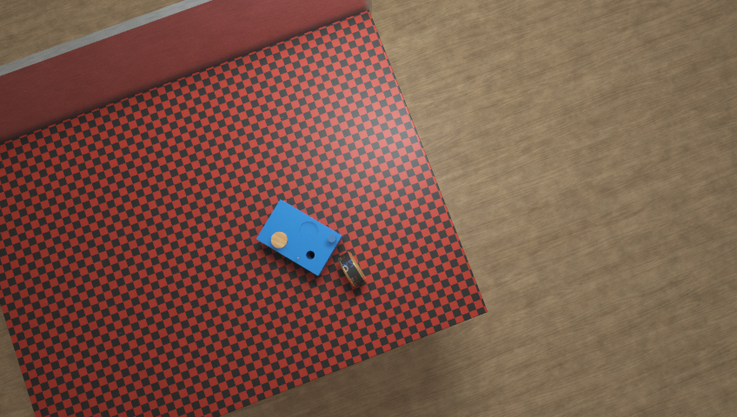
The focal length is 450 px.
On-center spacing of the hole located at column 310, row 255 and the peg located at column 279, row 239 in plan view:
8 centimetres
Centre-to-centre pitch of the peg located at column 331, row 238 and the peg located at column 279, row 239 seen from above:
13 centimetres
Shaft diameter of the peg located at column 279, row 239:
4 centimetres
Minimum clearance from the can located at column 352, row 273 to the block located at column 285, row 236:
2 centimetres
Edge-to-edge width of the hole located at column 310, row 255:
2 centimetres
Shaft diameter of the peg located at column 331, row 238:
2 centimetres
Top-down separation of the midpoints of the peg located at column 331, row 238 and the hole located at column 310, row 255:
7 centimetres
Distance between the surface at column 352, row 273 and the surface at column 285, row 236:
18 centimetres
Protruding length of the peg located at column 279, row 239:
1 centimetre
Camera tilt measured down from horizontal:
86°
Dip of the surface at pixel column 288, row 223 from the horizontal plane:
0°
